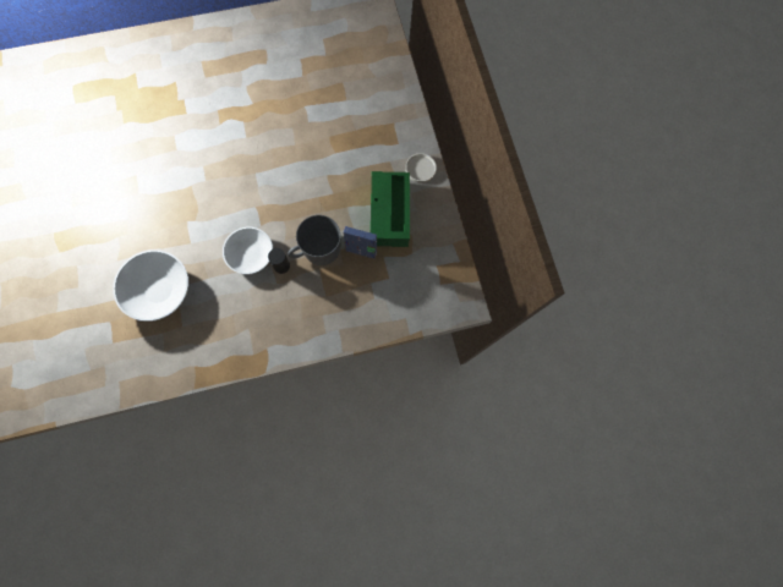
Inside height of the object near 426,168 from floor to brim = 9 mm
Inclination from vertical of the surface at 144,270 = 59°
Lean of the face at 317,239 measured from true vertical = 89°
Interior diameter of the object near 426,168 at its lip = 69 mm
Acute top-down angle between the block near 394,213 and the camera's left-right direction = 89°
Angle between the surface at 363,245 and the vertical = 0°
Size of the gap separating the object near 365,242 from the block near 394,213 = 12 mm
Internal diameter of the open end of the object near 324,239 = 93 mm
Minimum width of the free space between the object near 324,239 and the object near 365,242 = 8 mm
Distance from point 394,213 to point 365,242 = 131 mm
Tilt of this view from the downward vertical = 15°
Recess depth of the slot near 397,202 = 24 mm
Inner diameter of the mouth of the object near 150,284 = 151 mm
